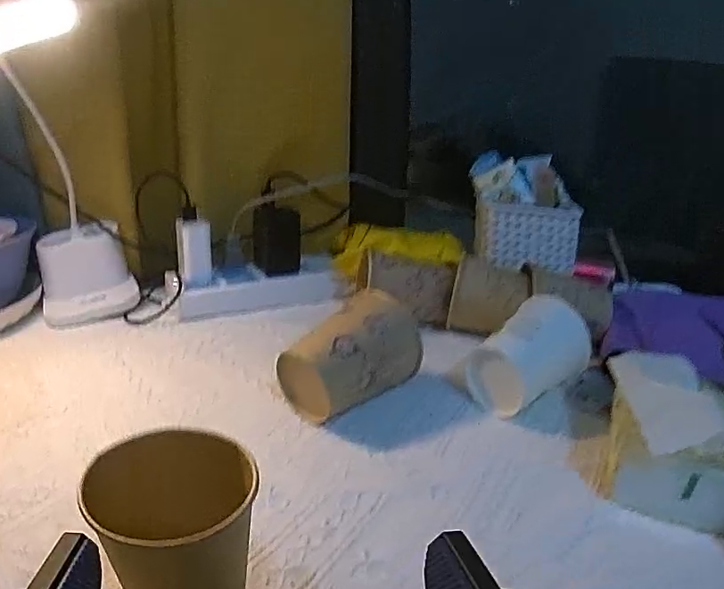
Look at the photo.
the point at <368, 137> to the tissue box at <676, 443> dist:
0.446 m.
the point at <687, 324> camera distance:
0.466 m.
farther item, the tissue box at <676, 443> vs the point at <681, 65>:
The point at <681, 65>.
